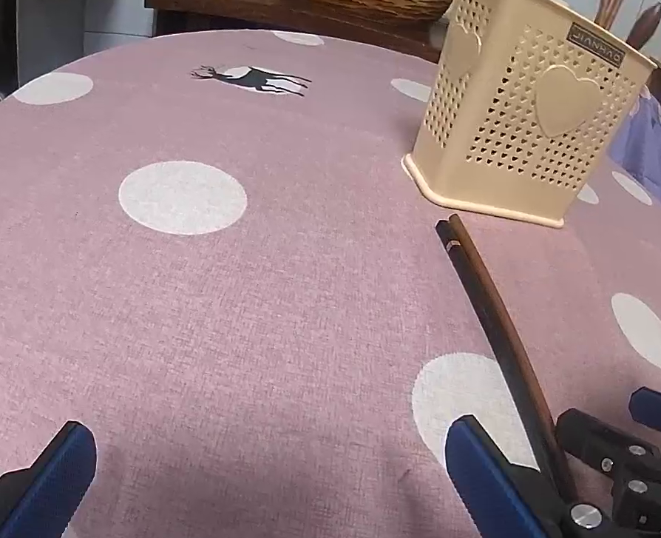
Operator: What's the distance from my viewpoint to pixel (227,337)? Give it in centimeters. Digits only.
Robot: 17.6
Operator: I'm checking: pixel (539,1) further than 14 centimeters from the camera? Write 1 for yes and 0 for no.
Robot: 1
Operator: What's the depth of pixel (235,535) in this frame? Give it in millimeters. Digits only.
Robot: 121
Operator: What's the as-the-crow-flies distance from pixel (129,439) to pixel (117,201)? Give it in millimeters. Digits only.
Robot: 135
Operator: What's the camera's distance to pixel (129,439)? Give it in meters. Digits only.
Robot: 0.133
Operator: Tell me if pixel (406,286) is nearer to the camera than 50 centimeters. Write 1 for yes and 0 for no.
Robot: 1
